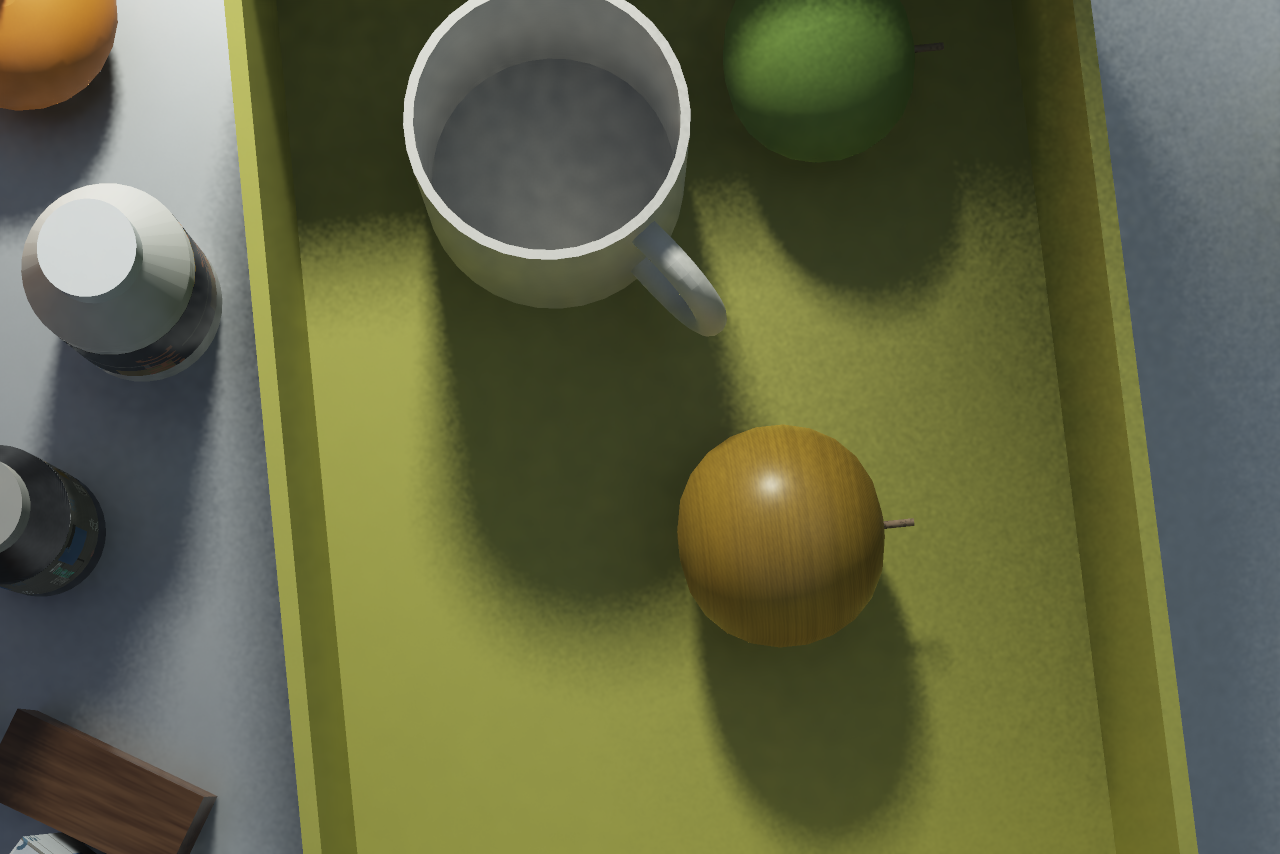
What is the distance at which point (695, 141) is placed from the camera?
1.027 metres

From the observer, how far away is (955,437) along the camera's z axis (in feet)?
3.332

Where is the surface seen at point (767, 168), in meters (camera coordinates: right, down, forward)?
(0.043, -0.088, 1.026)

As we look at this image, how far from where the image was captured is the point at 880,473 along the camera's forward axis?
39.93 inches

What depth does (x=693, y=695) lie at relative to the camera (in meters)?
1.005

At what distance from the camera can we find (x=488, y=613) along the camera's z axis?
3.307ft

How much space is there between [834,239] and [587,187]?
0.280 ft

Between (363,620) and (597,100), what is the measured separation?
0.630ft

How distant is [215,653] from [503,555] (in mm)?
101

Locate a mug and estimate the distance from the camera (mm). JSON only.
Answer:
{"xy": [557, 154], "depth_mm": 1022}

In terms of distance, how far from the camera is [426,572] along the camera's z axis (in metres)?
1.009

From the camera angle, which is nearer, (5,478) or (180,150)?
(5,478)

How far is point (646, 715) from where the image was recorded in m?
1.004

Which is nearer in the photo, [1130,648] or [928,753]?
[1130,648]

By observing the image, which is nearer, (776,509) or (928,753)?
(776,509)

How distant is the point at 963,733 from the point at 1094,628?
56mm

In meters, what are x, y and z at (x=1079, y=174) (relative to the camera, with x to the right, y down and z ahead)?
(0.136, -0.078, 0.934)

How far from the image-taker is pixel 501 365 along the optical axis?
3.338ft
